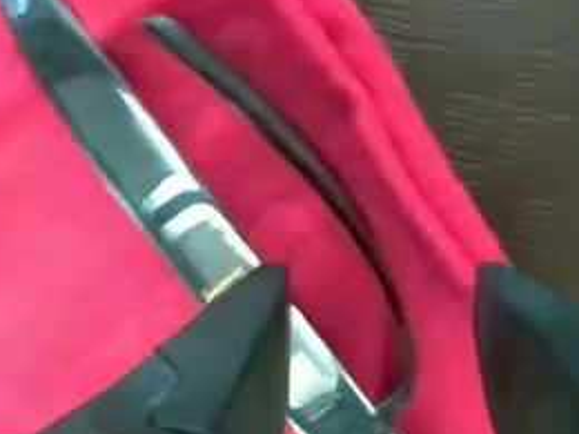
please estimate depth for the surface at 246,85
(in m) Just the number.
0.108
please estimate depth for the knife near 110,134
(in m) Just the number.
0.110
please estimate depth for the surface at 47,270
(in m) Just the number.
0.118
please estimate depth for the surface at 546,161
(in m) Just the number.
0.122
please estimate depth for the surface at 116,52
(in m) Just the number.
0.108
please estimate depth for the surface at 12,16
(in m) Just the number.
0.106
